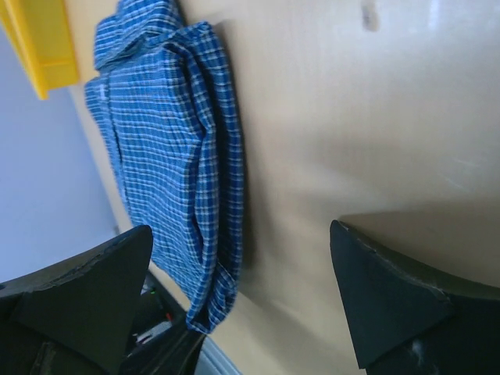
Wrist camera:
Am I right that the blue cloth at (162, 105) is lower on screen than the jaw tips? no
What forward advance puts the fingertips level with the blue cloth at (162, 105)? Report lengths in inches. 2.7 inches
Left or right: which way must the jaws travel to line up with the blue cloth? left
